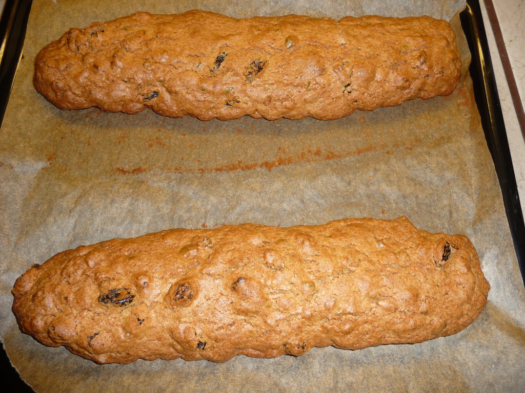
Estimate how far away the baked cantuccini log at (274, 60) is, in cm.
32.4
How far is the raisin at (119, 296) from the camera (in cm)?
24.6
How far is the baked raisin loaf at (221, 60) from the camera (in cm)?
32.4
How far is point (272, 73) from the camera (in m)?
0.31
